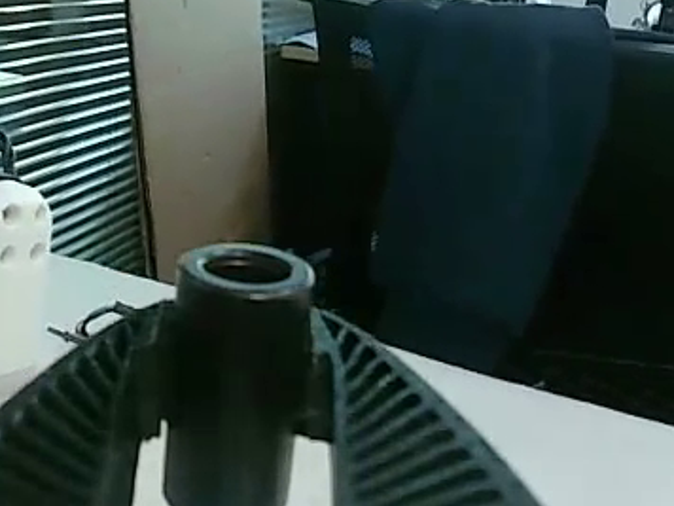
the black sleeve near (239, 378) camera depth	124 millimeters
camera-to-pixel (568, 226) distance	700 millimeters
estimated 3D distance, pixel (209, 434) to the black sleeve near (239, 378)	11 millimeters
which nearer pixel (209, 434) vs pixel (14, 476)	pixel (14, 476)
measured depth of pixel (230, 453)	129 millimeters
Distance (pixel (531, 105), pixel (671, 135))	111 millimeters
